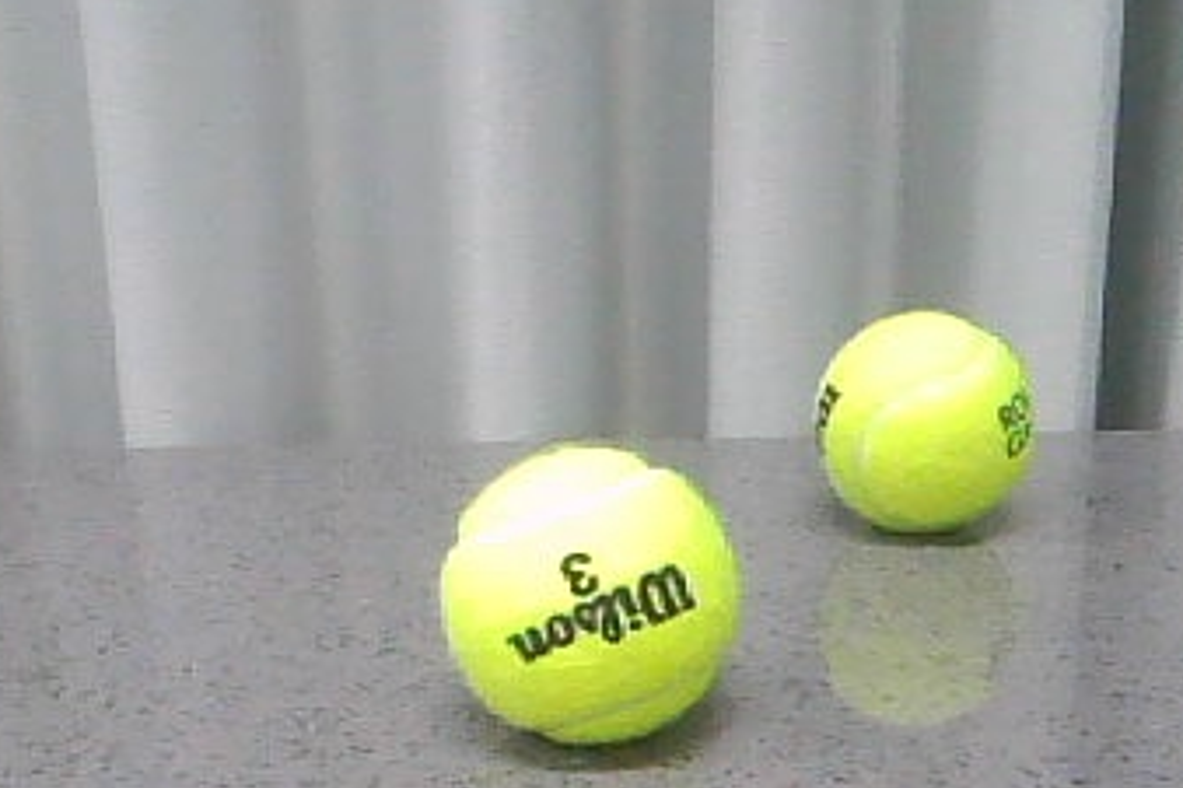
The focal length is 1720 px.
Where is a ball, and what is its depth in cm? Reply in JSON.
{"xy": [589, 586], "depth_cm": 35.8}
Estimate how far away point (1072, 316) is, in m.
0.64
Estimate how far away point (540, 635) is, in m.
0.36
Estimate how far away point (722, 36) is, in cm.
61.1
